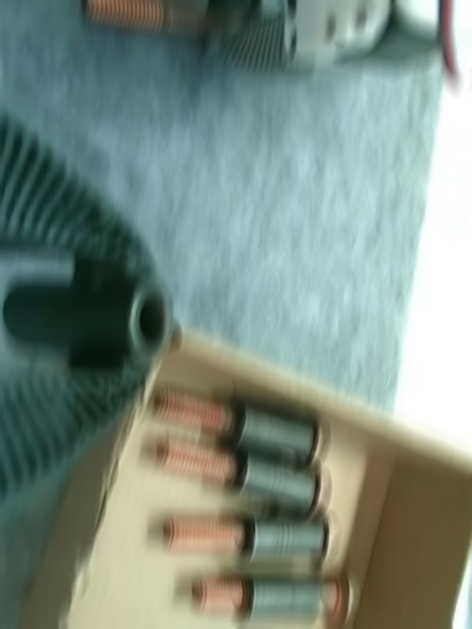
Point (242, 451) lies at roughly 0.196m from the camera.
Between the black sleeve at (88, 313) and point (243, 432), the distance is 0.097m.
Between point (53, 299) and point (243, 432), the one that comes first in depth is point (53, 299).
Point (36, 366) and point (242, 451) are 0.082m apart.
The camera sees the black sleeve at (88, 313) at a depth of 0.113m.
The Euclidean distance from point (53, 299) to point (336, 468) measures 0.161m.
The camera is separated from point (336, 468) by 0.232m.
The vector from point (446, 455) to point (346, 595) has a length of 0.072m.
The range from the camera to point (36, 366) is 0.174m.
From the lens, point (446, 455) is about 0.198m away.
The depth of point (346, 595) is 0.209m.
